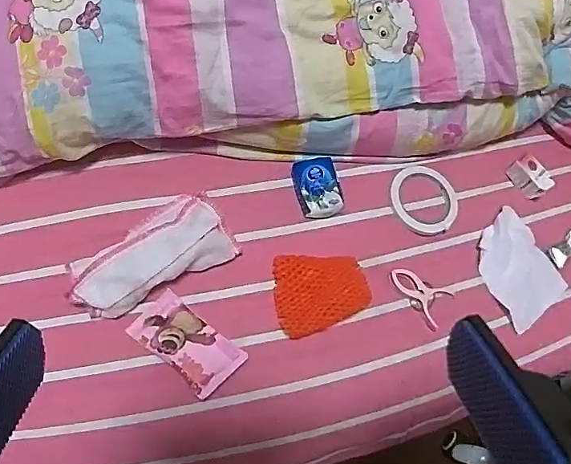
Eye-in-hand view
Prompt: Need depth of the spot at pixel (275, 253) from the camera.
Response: 24.2 inches

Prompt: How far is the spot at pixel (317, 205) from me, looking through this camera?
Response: 24.7 inches

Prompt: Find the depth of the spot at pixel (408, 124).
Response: 24.9 inches

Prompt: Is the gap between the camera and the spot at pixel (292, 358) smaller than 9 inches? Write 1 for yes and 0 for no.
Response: 0

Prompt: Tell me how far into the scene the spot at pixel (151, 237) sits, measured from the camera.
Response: 21.8 inches

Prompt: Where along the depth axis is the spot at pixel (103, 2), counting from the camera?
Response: 18.9 inches

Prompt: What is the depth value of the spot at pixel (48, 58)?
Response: 18.9 inches

